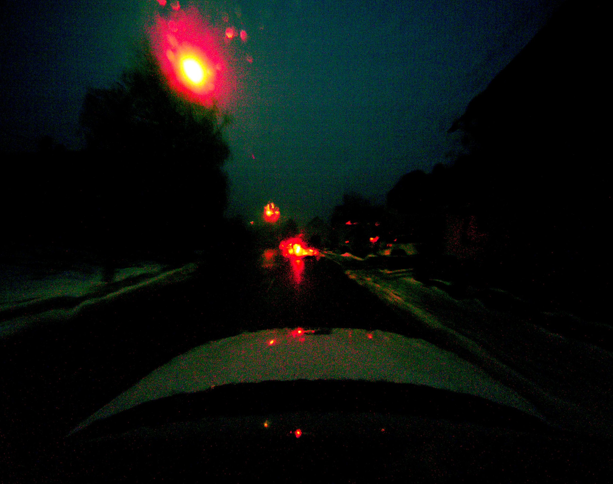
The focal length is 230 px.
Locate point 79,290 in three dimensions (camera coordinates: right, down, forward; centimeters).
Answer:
(-659, 140, 653)

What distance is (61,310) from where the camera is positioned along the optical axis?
15.6 ft

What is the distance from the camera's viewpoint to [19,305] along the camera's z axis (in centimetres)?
503

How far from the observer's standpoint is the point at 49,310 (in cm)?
490

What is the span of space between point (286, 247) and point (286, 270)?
22.9m

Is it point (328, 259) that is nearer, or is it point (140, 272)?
point (140, 272)

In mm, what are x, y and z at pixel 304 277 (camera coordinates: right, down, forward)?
(-281, 1552, 9830)

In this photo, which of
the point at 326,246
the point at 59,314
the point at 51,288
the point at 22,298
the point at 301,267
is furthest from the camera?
the point at 326,246

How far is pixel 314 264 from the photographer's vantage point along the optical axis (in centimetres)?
1529

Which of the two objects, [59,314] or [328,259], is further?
[328,259]

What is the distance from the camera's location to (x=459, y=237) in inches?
464

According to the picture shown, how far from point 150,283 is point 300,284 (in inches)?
201

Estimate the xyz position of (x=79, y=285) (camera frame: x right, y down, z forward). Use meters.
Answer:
(-7.02, 1.34, 6.97)

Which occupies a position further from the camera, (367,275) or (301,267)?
(301,267)

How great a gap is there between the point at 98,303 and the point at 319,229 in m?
68.9

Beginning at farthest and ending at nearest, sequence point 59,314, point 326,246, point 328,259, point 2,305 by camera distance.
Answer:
point 326,246
point 328,259
point 2,305
point 59,314

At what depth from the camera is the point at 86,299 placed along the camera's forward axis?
5829 millimetres

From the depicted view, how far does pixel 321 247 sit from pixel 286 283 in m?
26.7

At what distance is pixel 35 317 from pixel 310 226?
2752 inches

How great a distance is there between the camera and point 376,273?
11.1 metres

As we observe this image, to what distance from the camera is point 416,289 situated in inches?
268

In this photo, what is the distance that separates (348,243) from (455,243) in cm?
3010

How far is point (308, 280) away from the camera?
9144 mm
